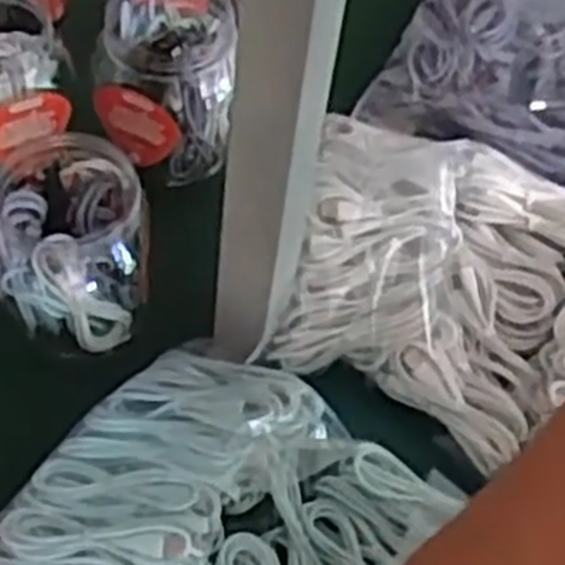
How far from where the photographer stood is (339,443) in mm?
659

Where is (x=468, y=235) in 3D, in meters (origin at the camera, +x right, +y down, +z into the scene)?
(0.137, -0.033, 0.784)

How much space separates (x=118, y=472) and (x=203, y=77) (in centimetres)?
29.3

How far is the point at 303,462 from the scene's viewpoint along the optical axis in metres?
0.648

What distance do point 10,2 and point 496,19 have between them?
1.310ft

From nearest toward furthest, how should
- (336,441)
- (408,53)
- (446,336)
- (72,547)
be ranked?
(72,547)
(336,441)
(446,336)
(408,53)

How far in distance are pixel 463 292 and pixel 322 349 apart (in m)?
0.123

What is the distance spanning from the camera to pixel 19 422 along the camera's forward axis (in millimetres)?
774

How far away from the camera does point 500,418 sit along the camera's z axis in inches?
27.63

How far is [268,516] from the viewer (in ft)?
2.186

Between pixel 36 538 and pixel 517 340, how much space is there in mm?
372

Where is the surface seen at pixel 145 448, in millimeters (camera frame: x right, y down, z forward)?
(-87, 105, 637)

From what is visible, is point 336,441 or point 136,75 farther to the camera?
point 136,75

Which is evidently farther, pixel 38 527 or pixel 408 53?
pixel 408 53

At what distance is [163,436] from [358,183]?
0.252m

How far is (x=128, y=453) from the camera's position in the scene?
634mm

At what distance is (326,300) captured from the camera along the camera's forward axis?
0.724 m

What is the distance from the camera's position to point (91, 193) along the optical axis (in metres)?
0.656

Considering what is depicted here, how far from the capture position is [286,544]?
651mm

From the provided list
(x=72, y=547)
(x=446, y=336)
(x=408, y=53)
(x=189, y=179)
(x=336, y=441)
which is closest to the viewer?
(x=72, y=547)

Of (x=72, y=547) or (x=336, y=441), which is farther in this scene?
(x=336, y=441)

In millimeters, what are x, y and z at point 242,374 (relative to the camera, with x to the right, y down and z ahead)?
(-27, 62, 685)

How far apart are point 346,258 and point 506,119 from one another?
21.1cm
